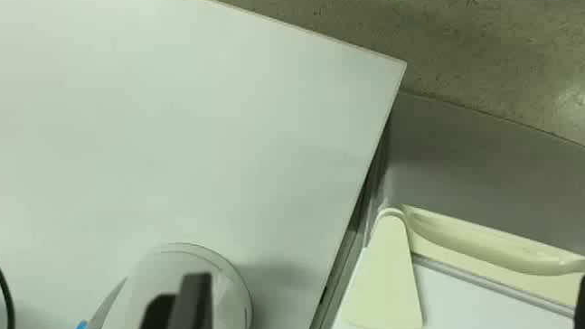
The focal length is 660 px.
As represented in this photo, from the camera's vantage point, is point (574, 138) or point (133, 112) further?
point (574, 138)

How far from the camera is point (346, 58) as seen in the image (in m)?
0.751

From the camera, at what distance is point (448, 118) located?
129.9 centimetres

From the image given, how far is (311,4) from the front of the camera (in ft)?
4.960

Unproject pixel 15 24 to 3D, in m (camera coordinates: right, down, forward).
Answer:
(-0.338, -0.169, 0.819)

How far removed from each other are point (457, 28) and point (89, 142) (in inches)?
36.00

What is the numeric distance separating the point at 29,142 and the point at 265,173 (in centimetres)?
31.3

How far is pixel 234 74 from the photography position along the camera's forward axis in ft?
2.559

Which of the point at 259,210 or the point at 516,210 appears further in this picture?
the point at 259,210

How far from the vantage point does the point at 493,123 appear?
140.5 cm

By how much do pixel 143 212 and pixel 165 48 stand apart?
20.9 centimetres

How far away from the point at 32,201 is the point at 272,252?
33.1 centimetres

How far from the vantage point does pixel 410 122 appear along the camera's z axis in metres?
1.132

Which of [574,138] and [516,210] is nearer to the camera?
[516,210]

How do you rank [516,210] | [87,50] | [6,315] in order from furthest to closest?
[6,315]
[87,50]
[516,210]

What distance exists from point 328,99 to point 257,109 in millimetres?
85

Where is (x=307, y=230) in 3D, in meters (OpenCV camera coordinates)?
(0.018, 0.080, 0.805)

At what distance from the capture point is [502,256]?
2.020 feet

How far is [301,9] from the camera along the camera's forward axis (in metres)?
1.516

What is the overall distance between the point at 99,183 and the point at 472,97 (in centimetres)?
92.3

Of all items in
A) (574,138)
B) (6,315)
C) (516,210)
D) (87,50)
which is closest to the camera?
(516,210)

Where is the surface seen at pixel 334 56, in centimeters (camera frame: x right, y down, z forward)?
(4.6, -11.9, 75.4)

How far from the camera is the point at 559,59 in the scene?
4.724 ft
